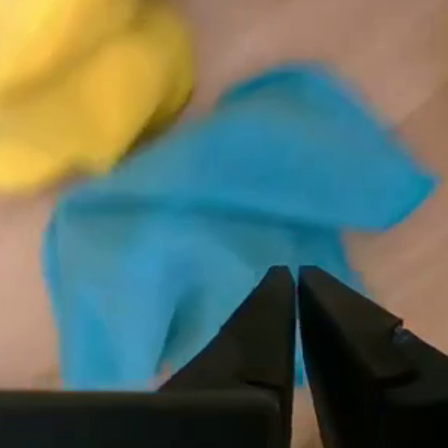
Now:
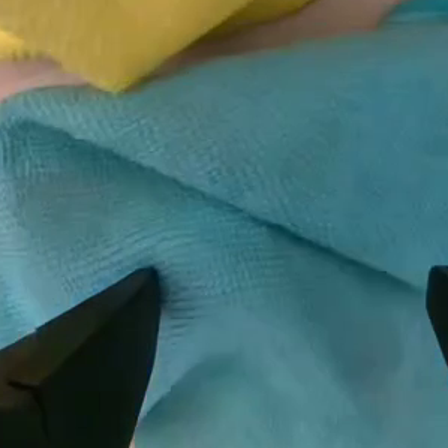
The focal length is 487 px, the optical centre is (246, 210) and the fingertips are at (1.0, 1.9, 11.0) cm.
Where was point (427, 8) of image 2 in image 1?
[234, 88]
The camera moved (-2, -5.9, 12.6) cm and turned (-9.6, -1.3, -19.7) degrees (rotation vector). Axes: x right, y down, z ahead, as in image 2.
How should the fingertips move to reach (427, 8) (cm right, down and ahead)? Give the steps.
Match in image 1: (234, 88)
Lens distortion: small
With the camera's turn undone = (234, 88) rotated by (9.6, 1.3, 19.7) degrees = (303, 3)
Parallax in x = 303 - 427 = -124 px
Pixels from centre = 303 - 246 = 57 px
Depth = (focal length * move right - pixels from centre * move ahead) / parallax = (487 * (-2) - 57 * 12.6) / (-124) = (-974 - 718.2) / (-124) = -1692.2 / (-124) = 13.6 cm
Right of the camera = (x - centre x) * depth / focal length = (427 - 246) * 13.6 / 487 = 5.1 cm
Down from the camera = (y - centre y) * depth / focal length = (8 - 210) * 13.6 / 487 = -5.6 cm
Offset = (right, down, depth) - fingertips = (5.1, -5.6, 13.6) - (1.0, 1.9, 11.0) = (4.1, -7.5, 2.6) cm
Would closing now pinch that exact spot? no
